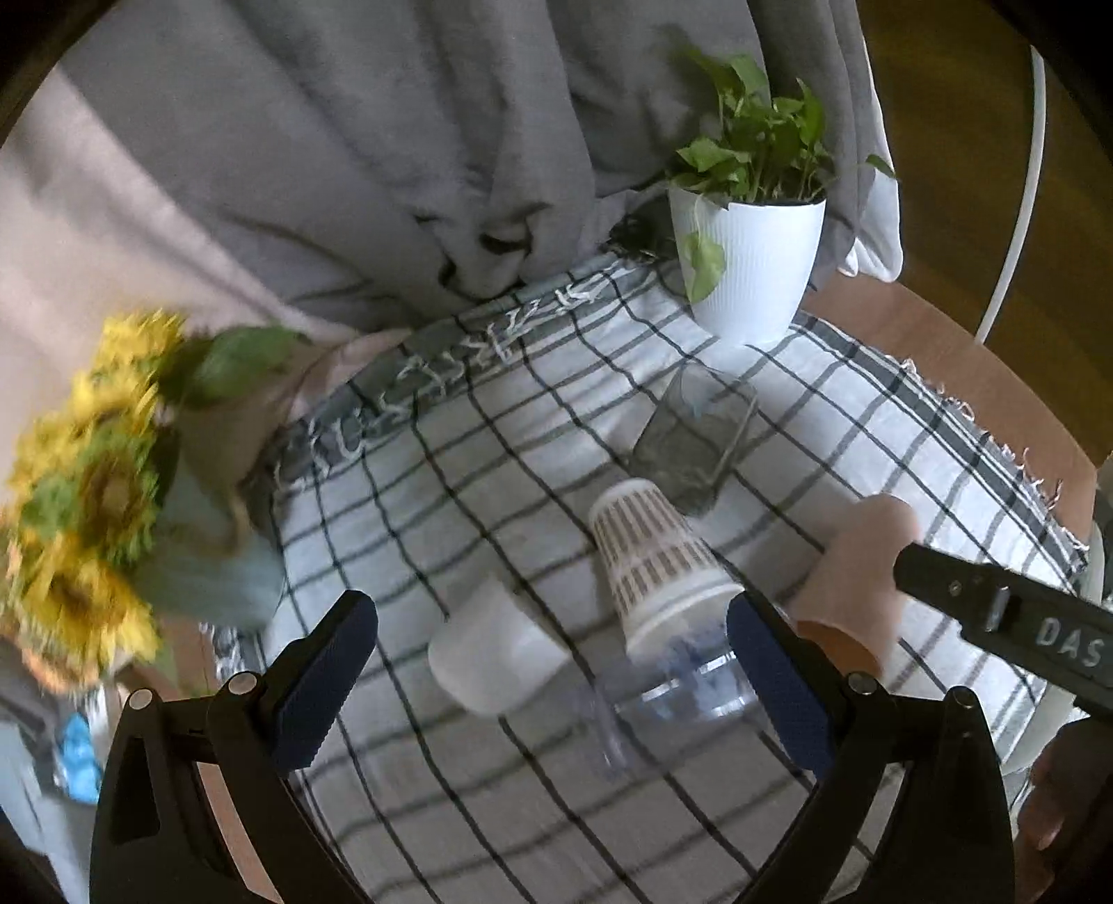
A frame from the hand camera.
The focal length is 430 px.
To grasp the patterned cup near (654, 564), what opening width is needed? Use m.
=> 0.060 m.
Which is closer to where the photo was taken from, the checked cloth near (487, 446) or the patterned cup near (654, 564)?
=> The patterned cup.
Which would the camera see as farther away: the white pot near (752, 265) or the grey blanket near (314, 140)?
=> The white pot.
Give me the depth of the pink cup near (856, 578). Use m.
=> 0.178 m.
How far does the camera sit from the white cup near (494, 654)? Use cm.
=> 20.7 cm.
